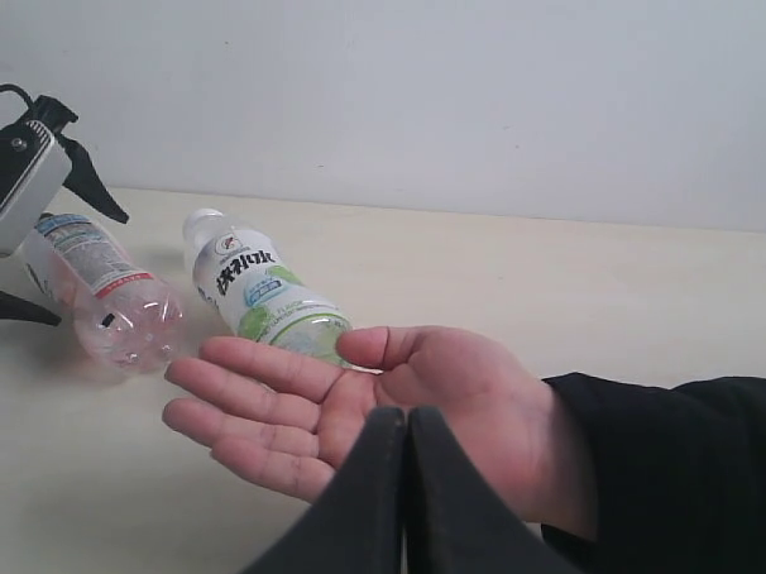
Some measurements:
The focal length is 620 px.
[request] Which is closer to the end-of-arm tool, the dark sleeve or the label at pixel <82, 245>?
Options: the dark sleeve | the label
[reply] the dark sleeve
[request] Need the left-right offset of the bottle at pixel <234, 264> wrt the fingertips.
Options: right by 11.5 cm | left by 11.5 cm
[reply] left by 11.5 cm
[request] Work out how far the bottle at pixel <234, 264> is from the camera's viewpoint.
Options: 44.0 cm | 96.3 cm
[reply] 44.0 cm
